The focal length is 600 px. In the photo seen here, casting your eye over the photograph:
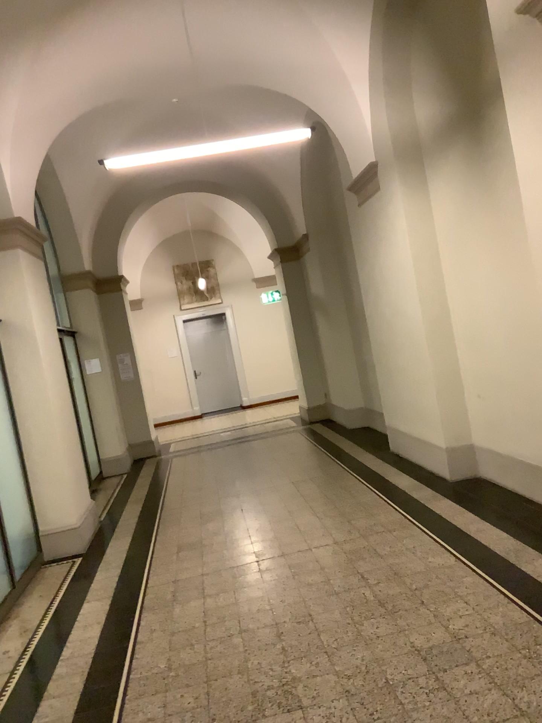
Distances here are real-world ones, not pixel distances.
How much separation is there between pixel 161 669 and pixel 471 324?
3356 mm

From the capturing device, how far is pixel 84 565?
4898mm

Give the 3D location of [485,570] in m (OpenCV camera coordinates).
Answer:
(1.25, 1.26, 3.49)

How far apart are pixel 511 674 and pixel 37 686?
233cm

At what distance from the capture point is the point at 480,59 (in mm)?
4004

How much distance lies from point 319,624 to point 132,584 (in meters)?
1.61

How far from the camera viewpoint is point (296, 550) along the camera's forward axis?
14.2 ft

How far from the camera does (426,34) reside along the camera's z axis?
14.9 ft

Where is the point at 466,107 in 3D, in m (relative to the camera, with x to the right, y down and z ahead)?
(1.41, -1.77, 4.33)

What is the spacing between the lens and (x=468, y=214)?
15.1ft

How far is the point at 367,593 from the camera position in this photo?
3.48 meters

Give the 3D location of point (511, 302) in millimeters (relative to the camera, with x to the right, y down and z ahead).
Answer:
(1737, -370, 4336)

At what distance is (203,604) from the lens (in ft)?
12.2

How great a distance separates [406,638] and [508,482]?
2.29 m

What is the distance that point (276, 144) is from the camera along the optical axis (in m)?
4.34

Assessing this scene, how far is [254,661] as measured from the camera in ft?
9.78
